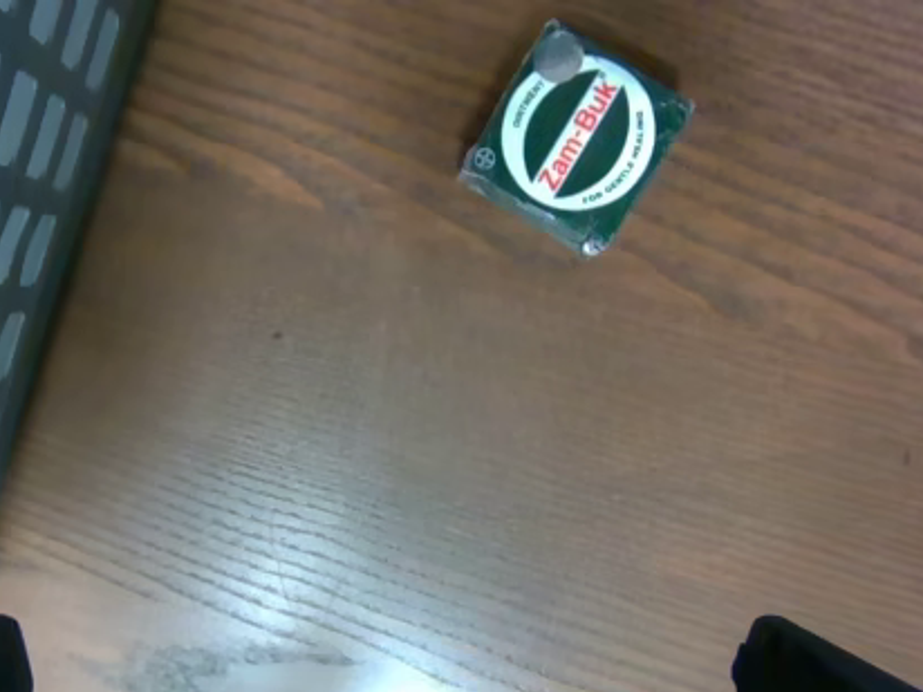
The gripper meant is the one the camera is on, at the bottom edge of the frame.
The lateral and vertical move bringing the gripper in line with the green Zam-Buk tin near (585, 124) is 77 mm to the right and 48 mm up.
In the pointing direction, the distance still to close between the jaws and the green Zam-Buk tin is 211 mm.
